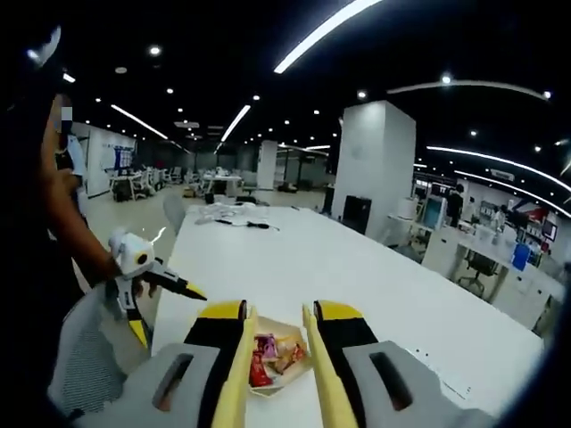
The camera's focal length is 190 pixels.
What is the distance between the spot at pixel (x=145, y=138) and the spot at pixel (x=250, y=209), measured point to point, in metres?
about 6.65 metres
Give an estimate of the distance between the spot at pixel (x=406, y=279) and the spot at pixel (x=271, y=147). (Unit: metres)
about 5.92 metres
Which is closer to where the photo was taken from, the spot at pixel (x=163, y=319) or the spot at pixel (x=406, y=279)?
the spot at pixel (x=163, y=319)
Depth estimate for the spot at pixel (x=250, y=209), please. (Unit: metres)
about 1.51 metres
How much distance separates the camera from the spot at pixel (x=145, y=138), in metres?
about 5.15 metres
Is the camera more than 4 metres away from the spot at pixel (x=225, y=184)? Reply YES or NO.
YES
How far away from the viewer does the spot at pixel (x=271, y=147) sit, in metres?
about 5.92 metres
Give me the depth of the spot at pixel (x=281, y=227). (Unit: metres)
about 1.24 metres
